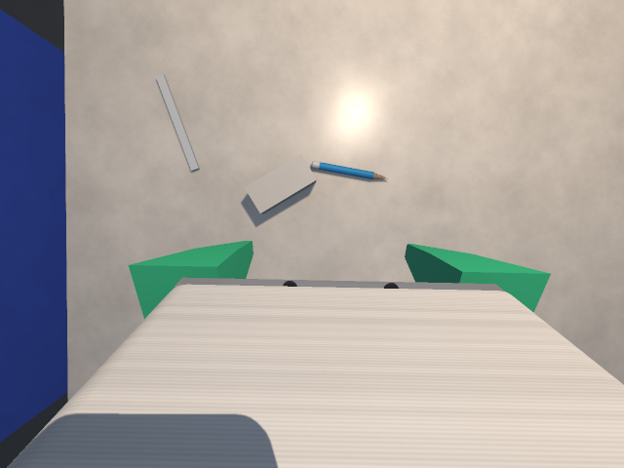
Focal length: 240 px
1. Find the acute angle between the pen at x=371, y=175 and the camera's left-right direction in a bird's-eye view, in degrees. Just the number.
10
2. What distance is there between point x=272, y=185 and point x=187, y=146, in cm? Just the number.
10
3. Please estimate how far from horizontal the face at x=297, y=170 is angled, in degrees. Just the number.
0
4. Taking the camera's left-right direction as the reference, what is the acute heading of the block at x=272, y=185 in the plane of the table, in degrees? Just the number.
31
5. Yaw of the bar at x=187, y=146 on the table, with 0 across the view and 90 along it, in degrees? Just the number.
71
